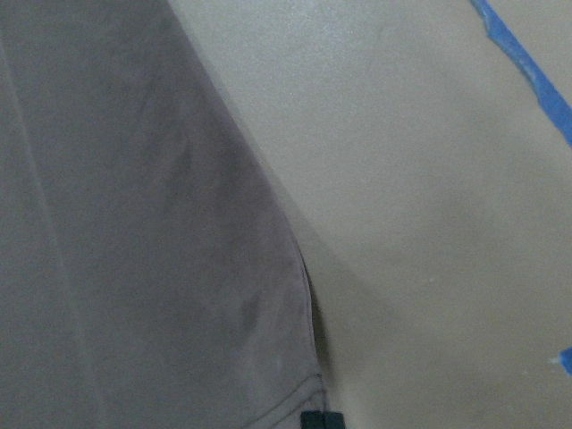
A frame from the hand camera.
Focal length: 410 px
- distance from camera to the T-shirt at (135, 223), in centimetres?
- about 23.5cm
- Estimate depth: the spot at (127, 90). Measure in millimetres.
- about 248mm
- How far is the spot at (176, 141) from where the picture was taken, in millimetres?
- about 235mm
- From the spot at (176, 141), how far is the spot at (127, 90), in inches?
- about 1.9in
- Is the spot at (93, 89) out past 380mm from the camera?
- no
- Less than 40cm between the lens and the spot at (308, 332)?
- yes
